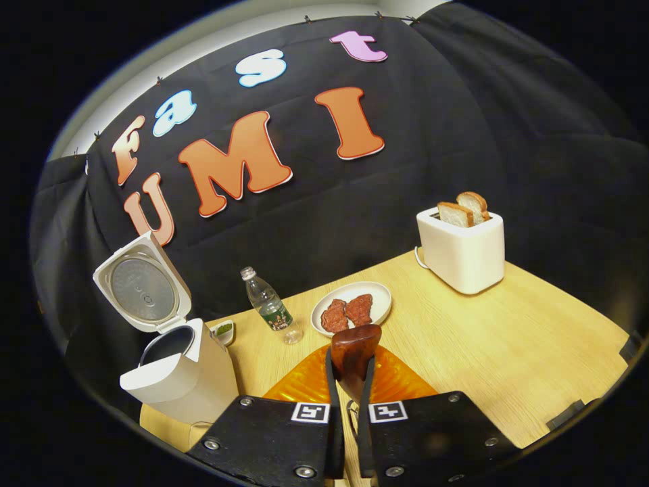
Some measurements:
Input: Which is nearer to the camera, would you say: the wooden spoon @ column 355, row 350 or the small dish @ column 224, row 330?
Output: The wooden spoon.
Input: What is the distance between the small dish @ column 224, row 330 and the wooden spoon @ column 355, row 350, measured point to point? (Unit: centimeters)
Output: 69.9 centimeters.
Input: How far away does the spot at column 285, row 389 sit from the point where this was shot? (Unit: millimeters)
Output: 74 millimeters.
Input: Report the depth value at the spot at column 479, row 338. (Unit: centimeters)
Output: 25.2 centimeters.
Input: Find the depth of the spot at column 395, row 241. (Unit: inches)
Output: 29.3 inches.
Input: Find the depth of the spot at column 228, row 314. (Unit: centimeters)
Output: 82.7 centimeters.
